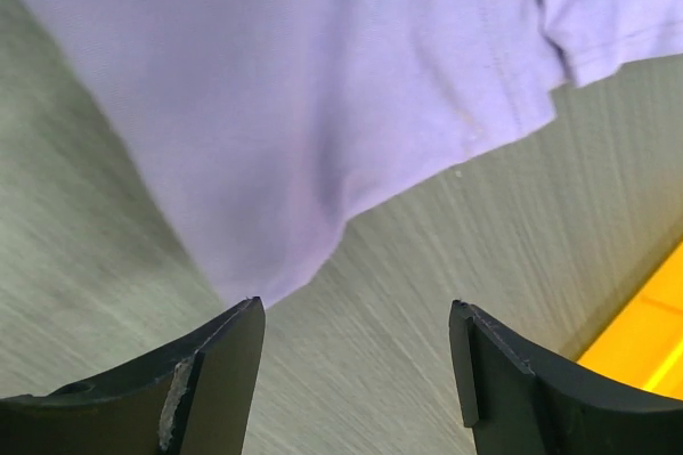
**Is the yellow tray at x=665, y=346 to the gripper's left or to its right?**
Right

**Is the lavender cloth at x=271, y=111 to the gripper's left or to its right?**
Left

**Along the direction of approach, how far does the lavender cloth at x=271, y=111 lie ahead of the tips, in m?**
0.078m

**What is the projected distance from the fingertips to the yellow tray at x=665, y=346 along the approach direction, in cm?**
9.3cm

